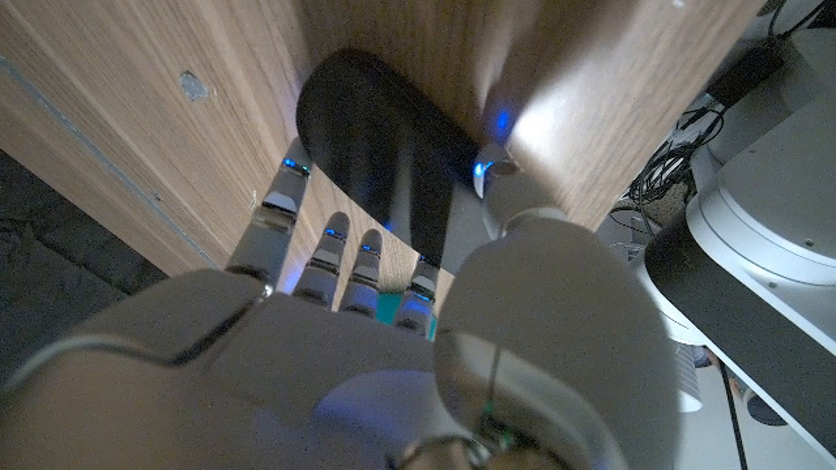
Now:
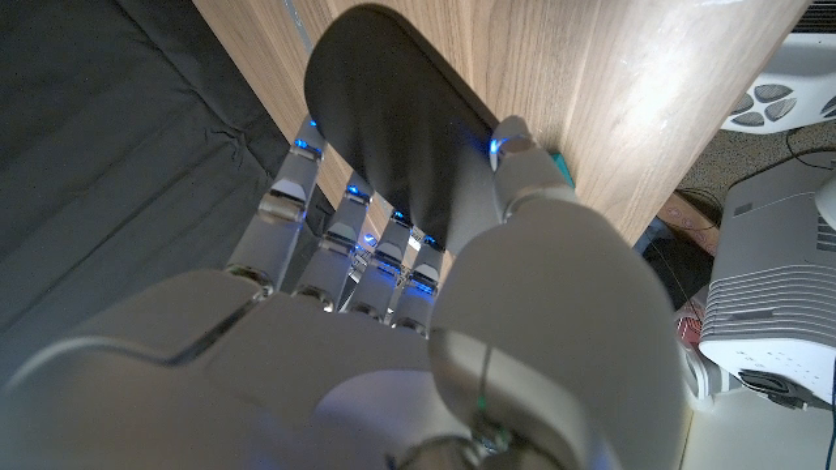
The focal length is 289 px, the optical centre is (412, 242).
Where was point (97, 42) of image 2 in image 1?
out of view
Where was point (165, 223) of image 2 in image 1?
out of view
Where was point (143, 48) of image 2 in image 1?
out of view
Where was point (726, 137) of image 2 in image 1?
hidden
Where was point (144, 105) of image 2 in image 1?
out of view
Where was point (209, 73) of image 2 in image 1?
out of view
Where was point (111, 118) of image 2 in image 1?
out of view
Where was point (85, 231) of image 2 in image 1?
out of view
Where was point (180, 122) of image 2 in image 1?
out of view
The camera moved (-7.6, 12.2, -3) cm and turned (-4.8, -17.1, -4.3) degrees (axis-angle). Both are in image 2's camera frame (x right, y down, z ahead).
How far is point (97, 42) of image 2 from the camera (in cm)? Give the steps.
Same point in image 1: out of view, so can't triangulate
Estimated depth: about 48.5 cm
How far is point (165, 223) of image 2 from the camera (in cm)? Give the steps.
Same point in image 1: out of view, so can't triangulate
Estimated depth: about 67.4 cm
